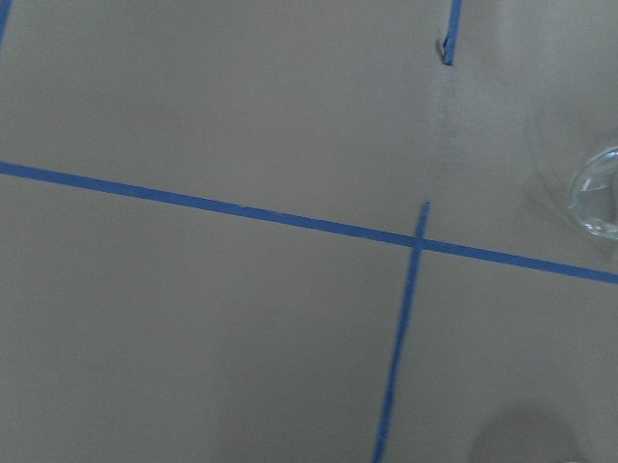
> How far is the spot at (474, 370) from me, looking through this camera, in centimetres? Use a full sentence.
From where the picture was taken, the spot at (474, 370) is about 41.8 centimetres away.
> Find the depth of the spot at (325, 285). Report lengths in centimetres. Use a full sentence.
From the lens, the spot at (325, 285) is about 40.6 centimetres away.
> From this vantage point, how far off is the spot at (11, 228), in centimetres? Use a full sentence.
Seen from the camera, the spot at (11, 228) lies at a depth of 37.5 centimetres.
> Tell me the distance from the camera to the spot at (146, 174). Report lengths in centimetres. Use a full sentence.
The spot at (146, 174) lies at roughly 39.3 centimetres from the camera.
